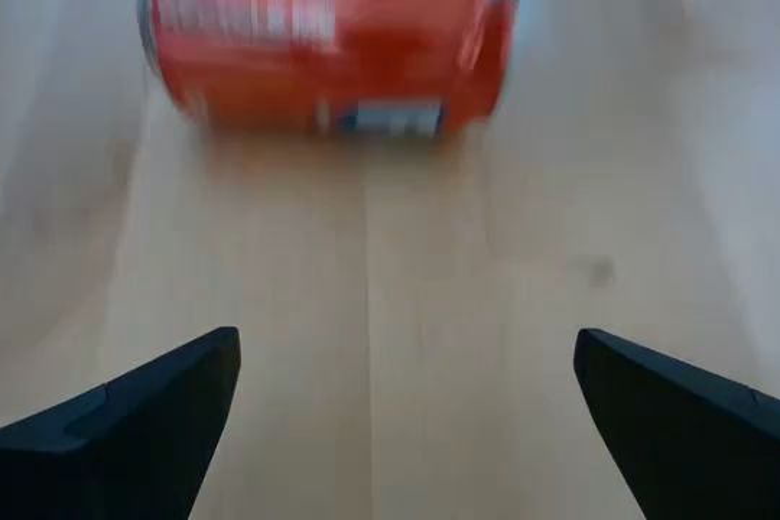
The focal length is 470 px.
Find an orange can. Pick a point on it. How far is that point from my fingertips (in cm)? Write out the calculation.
Where the fingertips would meet: at (405, 346), depth ≈ 11.0 cm
Orange can: at (315, 65), depth ≈ 15.5 cm
Ahead = object depth - fingertip depth = 15.5 - 11.0 = 4.5 cm
Right of the fingertips ≈ -2.6 cm
Down from the fingertips ≈ -8.5 cm
Distance = √(ahead² + right² + down²) = √(4.5² + (-2.6)² + (-8.5)²) = 10.0 cm
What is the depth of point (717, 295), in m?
0.178
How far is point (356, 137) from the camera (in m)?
0.197
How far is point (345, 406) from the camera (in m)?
0.157
